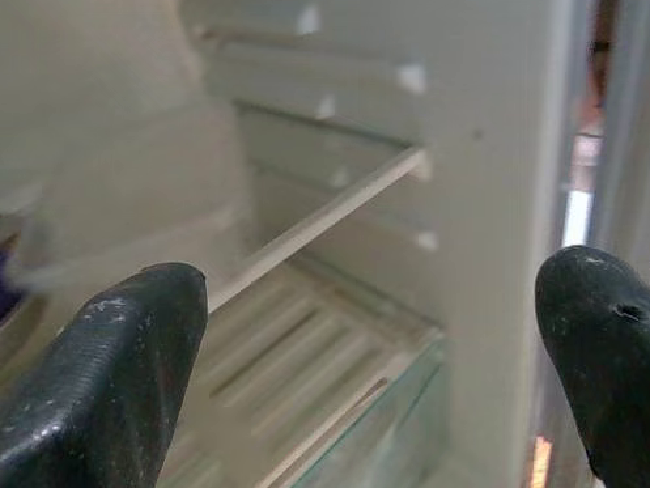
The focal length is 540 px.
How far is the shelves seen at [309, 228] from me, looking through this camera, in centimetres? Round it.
31 cm.
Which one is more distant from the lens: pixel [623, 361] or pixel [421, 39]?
Pixel [421, 39].
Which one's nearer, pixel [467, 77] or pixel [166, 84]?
Pixel [467, 77].
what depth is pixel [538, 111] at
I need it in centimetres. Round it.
29 cm.
